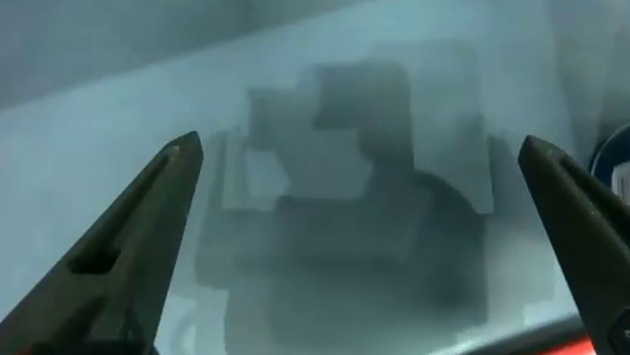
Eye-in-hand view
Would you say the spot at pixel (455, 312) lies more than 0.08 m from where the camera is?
yes
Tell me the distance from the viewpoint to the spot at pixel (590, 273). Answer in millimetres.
~88 mm
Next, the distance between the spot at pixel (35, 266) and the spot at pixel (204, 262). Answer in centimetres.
~6.2 cm
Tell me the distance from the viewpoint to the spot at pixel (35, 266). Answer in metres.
~0.154 m
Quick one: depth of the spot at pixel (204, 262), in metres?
~0.149 m
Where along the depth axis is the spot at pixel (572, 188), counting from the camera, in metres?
~0.094 m
